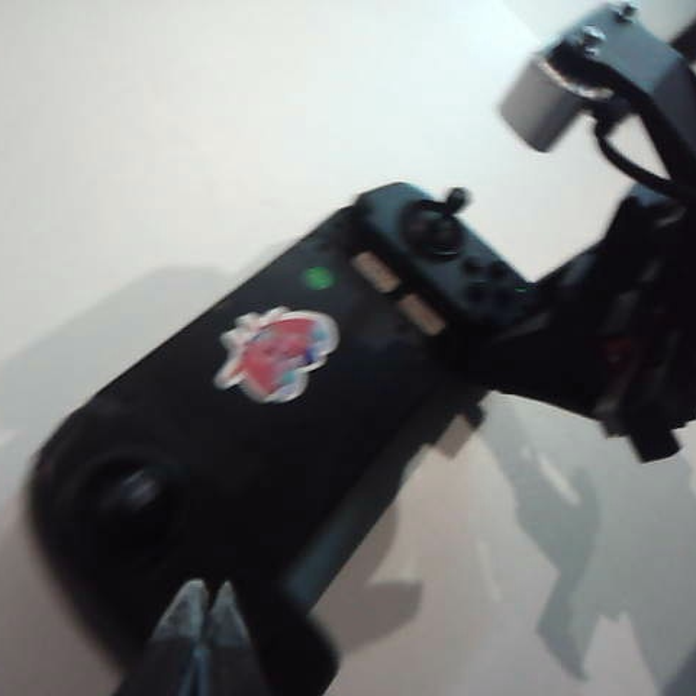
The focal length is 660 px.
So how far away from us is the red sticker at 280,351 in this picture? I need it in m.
0.236 meters
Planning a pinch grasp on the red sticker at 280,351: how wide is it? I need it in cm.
3.8 centimeters
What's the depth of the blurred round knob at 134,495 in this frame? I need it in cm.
18.3 centimeters
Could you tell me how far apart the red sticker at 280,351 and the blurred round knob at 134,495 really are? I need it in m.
0.078 meters
